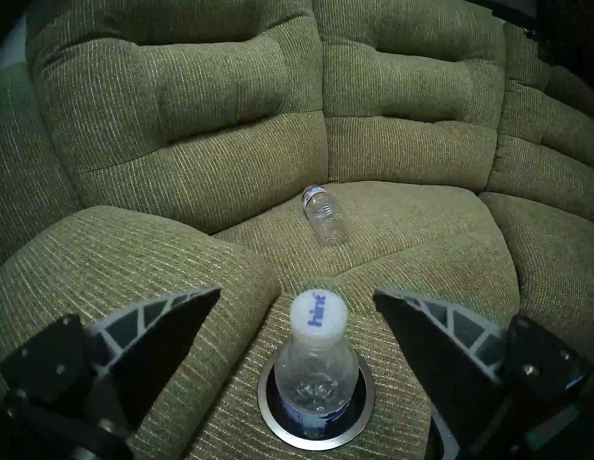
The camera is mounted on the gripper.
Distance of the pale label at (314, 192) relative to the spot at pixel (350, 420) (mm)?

408 millimeters.

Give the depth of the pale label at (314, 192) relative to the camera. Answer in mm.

509 millimeters.

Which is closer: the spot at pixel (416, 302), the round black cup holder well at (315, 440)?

The spot at pixel (416, 302).

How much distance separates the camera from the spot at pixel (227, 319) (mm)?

205 millimeters.

